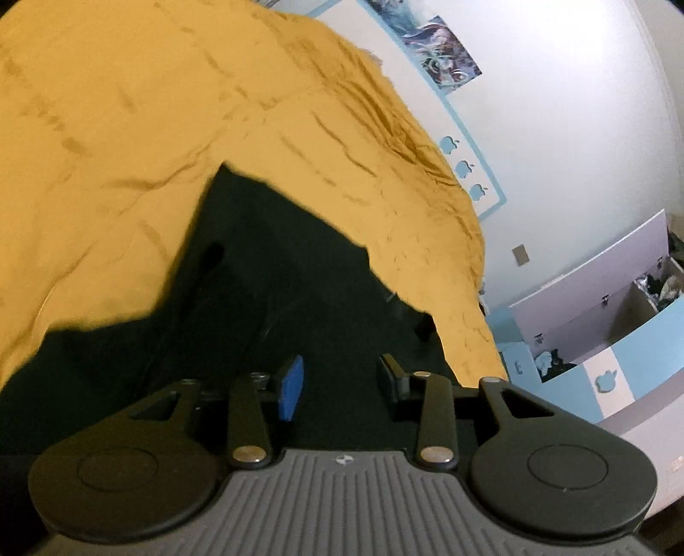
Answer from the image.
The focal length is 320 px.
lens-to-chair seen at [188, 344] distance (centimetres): no chair in view
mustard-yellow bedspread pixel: [128, 128]
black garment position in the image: [274, 300]
